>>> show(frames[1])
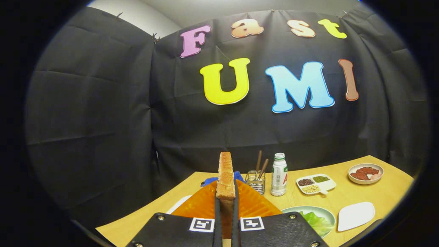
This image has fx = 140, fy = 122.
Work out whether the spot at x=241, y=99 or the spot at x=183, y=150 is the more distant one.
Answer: spot at x=183, y=150
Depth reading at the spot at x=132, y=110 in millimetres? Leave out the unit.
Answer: 845
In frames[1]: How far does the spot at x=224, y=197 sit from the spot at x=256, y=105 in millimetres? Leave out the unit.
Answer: 703
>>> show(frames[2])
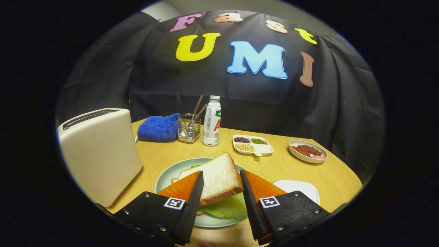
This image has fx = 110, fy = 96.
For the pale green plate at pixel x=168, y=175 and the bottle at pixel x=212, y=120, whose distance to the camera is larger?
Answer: bottle
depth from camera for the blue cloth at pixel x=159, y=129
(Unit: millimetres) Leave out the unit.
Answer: 393
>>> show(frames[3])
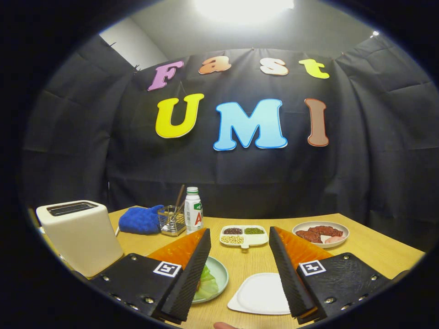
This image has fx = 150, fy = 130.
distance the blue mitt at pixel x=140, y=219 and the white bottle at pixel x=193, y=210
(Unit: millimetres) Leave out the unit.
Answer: 228
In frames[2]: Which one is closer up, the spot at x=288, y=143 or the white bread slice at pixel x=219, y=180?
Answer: white bread slice at pixel x=219, y=180
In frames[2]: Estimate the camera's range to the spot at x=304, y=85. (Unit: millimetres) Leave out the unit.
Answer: 539
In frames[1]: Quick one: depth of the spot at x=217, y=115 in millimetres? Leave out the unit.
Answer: 831
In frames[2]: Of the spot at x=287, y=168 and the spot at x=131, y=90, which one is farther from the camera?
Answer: spot at x=131, y=90
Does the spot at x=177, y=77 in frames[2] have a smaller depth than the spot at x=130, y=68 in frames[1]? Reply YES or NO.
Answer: YES
